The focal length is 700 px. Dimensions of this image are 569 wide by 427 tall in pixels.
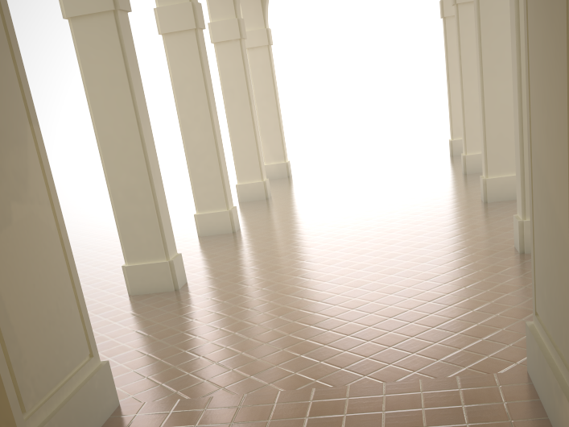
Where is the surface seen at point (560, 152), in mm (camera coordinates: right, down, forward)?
(1587, -344, 4130)

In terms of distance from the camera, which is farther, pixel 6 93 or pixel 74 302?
pixel 74 302

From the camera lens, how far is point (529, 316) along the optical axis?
6.75 m

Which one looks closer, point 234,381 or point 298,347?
point 234,381

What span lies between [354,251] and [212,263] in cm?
226

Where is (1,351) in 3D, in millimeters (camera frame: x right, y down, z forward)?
(-1859, 900, 4605)

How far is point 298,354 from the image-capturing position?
21.8ft

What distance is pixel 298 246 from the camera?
37.6ft

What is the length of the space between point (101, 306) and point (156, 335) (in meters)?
1.95

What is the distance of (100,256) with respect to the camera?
13150 mm

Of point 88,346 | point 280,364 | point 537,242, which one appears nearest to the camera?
point 537,242

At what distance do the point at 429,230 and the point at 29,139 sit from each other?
717cm

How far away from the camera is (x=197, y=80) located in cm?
1316

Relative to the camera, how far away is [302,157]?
26.4 meters

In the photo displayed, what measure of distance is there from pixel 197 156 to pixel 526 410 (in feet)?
31.1

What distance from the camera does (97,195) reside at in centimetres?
2382

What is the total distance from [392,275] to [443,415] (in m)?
4.01

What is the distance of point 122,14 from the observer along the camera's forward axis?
31.1 ft

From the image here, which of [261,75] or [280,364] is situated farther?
[261,75]

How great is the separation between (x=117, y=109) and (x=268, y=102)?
11.5 meters

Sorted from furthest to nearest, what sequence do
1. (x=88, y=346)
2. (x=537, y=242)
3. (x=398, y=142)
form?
(x=398, y=142) → (x=88, y=346) → (x=537, y=242)

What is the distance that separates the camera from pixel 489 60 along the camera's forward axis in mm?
12385

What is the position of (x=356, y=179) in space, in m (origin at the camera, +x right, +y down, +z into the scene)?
(1.85, -0.85, 18.40)
